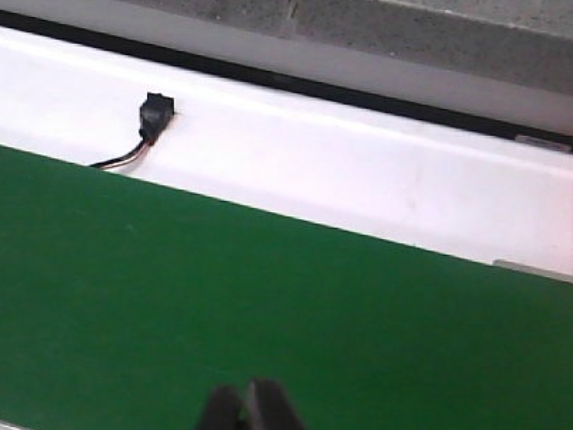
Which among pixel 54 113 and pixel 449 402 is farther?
pixel 54 113

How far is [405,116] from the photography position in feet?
1.740

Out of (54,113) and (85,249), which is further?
(54,113)

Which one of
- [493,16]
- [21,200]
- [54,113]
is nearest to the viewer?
[21,200]

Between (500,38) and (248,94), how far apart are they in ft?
0.594

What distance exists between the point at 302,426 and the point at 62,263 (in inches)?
10.63

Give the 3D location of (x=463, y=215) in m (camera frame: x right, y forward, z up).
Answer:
(0.116, 0.472, -0.001)

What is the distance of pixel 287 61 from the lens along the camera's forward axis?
0.527 m

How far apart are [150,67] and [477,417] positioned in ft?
1.199

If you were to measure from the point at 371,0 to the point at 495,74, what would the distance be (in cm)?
9.5

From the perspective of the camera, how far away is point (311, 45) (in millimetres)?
508

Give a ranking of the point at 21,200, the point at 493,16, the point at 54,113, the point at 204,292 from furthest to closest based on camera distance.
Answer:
the point at 54,113 > the point at 493,16 > the point at 21,200 > the point at 204,292

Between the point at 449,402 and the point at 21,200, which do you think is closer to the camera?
the point at 449,402

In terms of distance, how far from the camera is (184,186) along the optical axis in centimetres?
47.1

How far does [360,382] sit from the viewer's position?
31.2 centimetres

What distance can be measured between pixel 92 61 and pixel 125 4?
0.177 feet

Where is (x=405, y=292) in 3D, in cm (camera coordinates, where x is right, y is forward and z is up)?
(5.8, 34.5, -3.8)

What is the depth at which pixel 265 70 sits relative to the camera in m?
0.541

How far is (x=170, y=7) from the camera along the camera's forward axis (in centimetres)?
49.5

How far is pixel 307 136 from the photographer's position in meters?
0.509

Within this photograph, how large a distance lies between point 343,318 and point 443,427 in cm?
6.6

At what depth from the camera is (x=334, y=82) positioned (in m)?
0.533

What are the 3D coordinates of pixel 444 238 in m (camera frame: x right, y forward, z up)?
(0.102, 0.458, -0.015)
